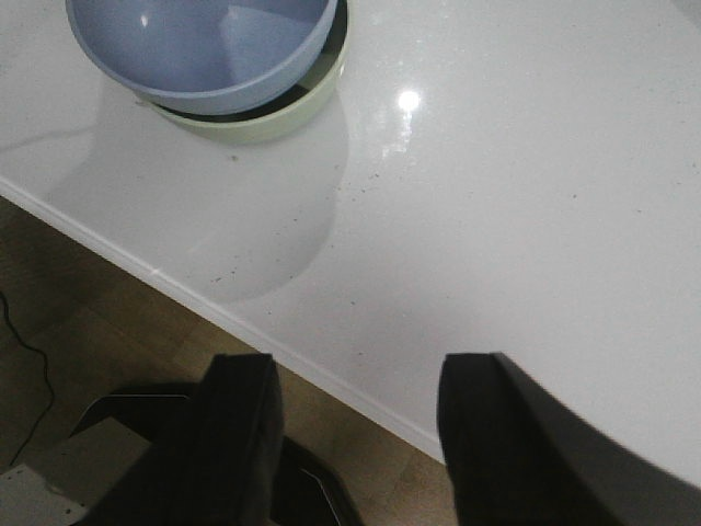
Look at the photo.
> Is distance camera to the surface at (239, 31) smaller than 80 centimeters?
Yes
> For the surface at (75, 288) and the surface at (608, 148), how much farther from the camera is the first in centimeters? Just the number.
74.0
> Compute the depth of the surface at (128, 167) in camera coordinates. I need it in centimeters. Just the number.
34.5
> How far into the scene is the surface at (671, 393), counting from the camera in centimeters? Just the number.
29.0
> the camera and the surface at (131, 232) less than 20 centimeters apart?
No
> Measure the surface at (671, 393) to the surface at (128, 167), straight line. I need it in centimeters. Just the number.
34.2
> what is distance between the surface at (75, 288) and the surface at (131, 232)
I need it in centimeters. Just the number.
85.2
